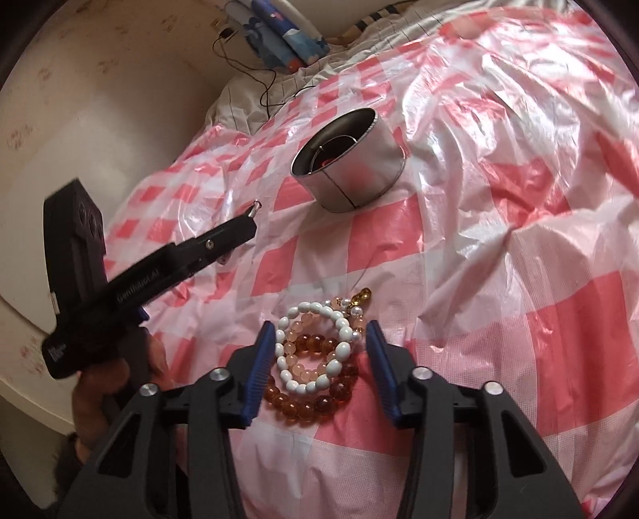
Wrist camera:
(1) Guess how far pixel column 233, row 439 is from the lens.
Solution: 5.3 inches
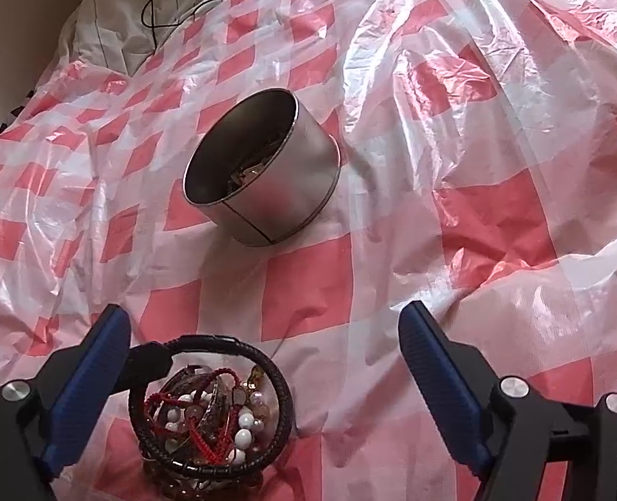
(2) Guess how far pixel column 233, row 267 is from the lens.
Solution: 10.3 inches
